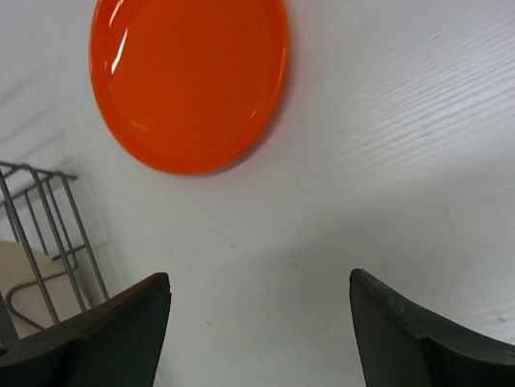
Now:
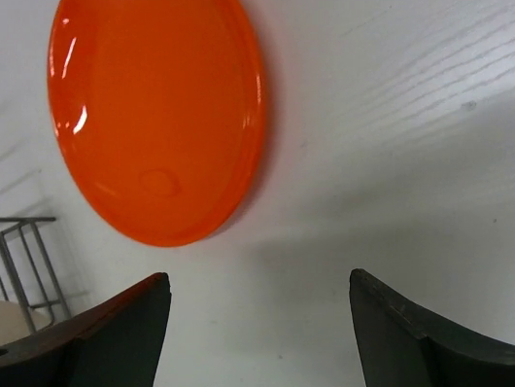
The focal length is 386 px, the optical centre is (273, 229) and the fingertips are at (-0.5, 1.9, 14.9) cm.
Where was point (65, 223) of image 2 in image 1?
[87, 180]
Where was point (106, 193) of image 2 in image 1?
[135, 126]
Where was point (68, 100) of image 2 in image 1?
[109, 42]
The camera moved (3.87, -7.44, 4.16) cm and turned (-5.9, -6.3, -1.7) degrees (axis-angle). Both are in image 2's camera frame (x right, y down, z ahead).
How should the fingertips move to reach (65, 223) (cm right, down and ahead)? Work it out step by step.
In image 1: (87, 180)
Lens distortion: small
With the camera's turn undone = (87, 180) rotated by (5.9, 6.3, 1.7) degrees = (136, 137)
Disparity in y = 137 − 223 = -86 px
Pixels from centre = 137 − 229 = -92 px
Depth = (focal length × move down − pixels from centre × move ahead) / disparity = (386 × (-7.44) − (-92) × 4.16) / (-86) = (-2871.84 − (-382.72)) / (-86) = -2489.12 / (-86) = 28.9 cm
Right of the camera ≈ -15.7 cm
Down from the camera ≈ -0.5 cm
Offset = (right, down, depth) − fingertips = (-15.7, -0.5, 28.9) − (-0.5, 1.9, 14.9) = (-15.2, -2.4, 14.0) cm
Between the fingers? no
